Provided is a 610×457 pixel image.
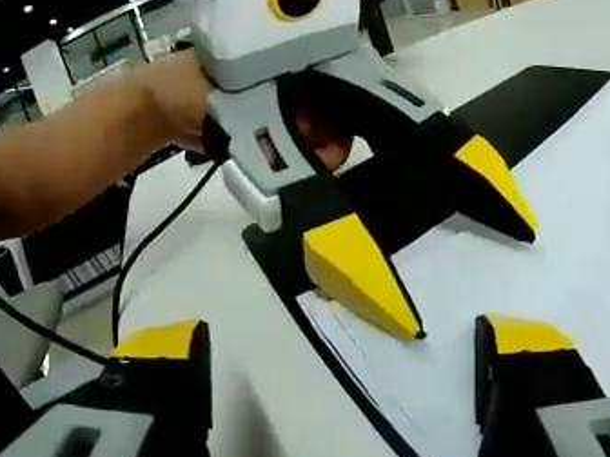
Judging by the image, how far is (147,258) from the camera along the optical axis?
0.890 feet

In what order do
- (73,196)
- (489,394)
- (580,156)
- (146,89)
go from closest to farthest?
(489,394) < (580,156) < (146,89) < (73,196)

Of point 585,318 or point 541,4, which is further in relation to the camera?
point 541,4

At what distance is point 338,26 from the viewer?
155 mm

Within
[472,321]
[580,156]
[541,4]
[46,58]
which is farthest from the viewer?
[46,58]

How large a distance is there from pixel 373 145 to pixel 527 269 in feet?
0.301

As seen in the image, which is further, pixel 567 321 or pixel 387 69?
pixel 387 69

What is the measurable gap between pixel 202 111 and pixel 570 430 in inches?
7.43

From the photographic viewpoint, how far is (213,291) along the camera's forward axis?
0.207 m

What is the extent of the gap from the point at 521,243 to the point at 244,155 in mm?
120

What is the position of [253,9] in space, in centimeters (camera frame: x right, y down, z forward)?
(-2.2, -8.5, 13.3)

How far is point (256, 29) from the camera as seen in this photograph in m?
0.139

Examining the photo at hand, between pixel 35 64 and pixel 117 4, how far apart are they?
5.362 ft

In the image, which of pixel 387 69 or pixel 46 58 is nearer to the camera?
pixel 387 69

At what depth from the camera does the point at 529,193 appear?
0.167m

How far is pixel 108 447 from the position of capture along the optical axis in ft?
0.190

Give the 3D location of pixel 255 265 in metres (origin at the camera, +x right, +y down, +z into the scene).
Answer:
(-0.028, 0.021, 0.214)

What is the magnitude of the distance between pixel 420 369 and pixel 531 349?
47 millimetres

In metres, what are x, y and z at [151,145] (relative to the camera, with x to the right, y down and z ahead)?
(-0.100, -0.050, 0.231)

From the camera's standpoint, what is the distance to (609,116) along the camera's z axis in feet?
0.602

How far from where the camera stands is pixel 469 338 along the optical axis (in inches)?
4.78

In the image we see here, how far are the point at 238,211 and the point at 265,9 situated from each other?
16.8cm

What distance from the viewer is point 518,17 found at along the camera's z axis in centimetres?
52.8
